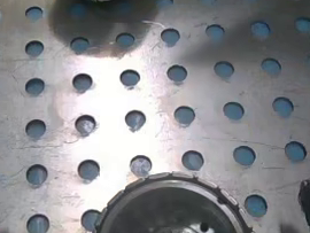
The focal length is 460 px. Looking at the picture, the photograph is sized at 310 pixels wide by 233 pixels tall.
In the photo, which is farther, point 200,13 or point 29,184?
point 200,13

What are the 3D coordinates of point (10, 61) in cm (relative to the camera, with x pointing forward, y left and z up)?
(14.0, 4.5, 1.8)

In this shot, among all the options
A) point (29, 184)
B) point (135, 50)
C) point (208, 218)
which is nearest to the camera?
point (208, 218)

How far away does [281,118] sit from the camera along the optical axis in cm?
13.3

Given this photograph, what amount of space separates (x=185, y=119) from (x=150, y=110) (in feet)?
0.034

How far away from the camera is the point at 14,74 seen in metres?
0.138

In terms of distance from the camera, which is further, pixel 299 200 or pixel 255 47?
pixel 255 47

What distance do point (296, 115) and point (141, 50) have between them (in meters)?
0.050

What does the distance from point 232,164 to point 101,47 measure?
5.5 centimetres

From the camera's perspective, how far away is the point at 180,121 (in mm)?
132

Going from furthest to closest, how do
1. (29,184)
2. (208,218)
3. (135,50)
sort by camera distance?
(135,50)
(29,184)
(208,218)

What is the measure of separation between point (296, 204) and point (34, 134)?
0.244 feet

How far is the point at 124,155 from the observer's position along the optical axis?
126mm

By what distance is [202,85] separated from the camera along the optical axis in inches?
5.44

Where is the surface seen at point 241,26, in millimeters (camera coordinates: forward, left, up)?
(150, -27, 29)

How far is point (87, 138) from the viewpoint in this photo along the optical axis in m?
0.128

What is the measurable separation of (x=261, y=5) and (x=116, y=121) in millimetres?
63

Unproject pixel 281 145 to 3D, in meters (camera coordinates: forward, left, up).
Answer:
(0.129, -0.035, -0.008)

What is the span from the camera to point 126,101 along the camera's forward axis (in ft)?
0.443

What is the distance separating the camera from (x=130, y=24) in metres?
0.149

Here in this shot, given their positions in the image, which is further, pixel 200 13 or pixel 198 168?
pixel 200 13

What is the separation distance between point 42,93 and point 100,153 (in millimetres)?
27

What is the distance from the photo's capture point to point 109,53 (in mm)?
143
